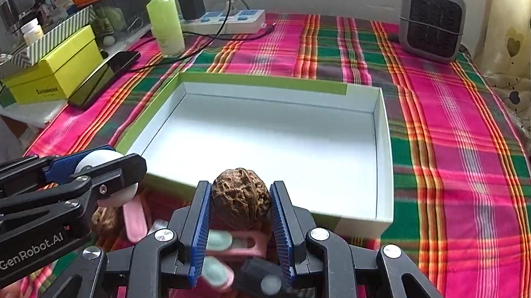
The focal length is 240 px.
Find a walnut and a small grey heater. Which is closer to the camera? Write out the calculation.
Walnut: at (241, 202), depth ≈ 10.3 cm
Small grey heater: at (432, 11), depth ≈ 25.4 cm
Depths: 10.3 < 25.4
Closer: walnut
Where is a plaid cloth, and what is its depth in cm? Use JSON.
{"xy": [439, 173], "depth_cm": 17.2}
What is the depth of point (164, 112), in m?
0.280
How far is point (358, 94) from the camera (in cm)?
23.3
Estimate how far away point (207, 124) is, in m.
0.271
